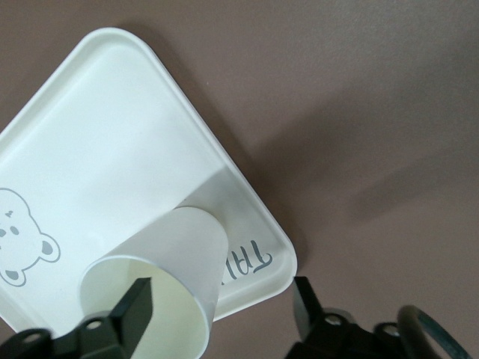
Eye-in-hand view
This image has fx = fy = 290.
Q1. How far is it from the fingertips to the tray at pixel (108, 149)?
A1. 129 mm

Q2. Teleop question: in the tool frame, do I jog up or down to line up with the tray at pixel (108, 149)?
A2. Up

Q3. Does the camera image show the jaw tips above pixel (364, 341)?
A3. Yes

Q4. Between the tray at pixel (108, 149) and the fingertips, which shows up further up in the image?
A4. The tray at pixel (108, 149)

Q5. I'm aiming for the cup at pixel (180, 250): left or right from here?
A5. Left

